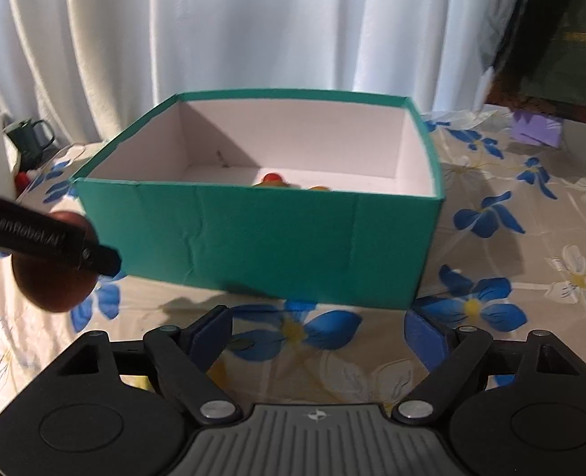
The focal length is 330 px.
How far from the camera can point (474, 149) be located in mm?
470

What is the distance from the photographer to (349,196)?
0.641ft

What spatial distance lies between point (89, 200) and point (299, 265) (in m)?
0.18

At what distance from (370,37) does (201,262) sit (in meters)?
0.45

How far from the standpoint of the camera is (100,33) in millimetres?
403

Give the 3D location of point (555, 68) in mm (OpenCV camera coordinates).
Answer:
(298, -195, 260)

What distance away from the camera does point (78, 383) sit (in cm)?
5.8

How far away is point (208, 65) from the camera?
483 millimetres

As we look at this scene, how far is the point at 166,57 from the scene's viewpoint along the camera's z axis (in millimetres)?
451

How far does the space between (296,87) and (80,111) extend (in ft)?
1.38

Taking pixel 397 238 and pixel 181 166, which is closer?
pixel 397 238

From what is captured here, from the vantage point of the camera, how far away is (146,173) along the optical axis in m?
0.35

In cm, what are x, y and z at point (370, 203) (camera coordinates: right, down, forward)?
(4.6, -2.1, 19.6)

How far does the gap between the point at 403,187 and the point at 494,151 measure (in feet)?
0.79

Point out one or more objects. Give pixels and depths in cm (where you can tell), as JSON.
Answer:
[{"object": "apple", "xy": [54, 283]}, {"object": "box", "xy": [268, 238], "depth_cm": 22.9}]

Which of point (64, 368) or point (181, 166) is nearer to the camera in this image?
point (64, 368)

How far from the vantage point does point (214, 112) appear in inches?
15.31

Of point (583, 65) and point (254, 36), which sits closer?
point (583, 65)
